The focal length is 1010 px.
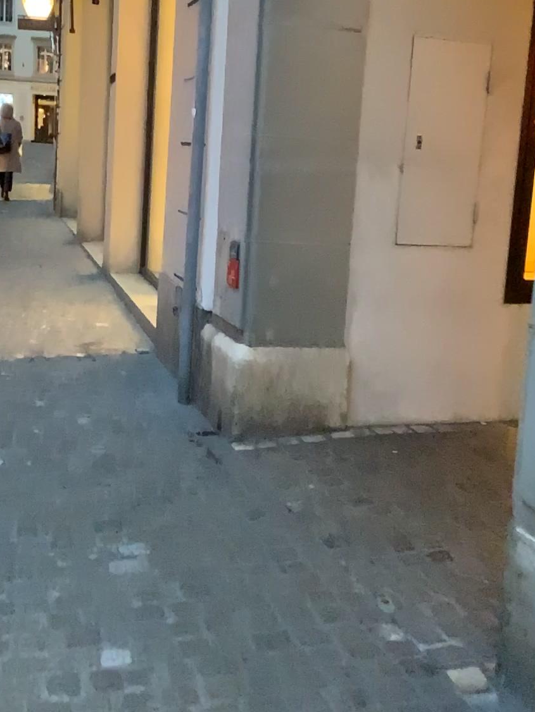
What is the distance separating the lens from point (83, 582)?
9.57 feet

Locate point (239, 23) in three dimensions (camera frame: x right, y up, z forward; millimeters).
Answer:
(-114, 1380, 4085)

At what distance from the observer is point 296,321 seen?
14.1ft

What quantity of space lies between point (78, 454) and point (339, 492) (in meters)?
1.05

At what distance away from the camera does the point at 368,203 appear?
4260mm

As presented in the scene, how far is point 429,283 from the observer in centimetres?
447

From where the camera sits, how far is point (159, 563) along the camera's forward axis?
3070 millimetres

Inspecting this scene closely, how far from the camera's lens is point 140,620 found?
2.71 metres

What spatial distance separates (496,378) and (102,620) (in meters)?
2.55

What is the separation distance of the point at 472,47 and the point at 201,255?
155 cm

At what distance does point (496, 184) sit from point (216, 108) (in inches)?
51.2

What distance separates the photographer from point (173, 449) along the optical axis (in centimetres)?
411

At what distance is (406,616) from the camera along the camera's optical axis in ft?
9.19

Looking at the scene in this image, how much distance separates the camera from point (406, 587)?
2.97 m

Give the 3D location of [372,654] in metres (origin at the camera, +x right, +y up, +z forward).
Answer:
(0.26, -0.75, 2.60)

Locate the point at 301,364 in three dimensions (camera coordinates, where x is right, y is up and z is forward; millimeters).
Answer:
(144, -35, 4301)
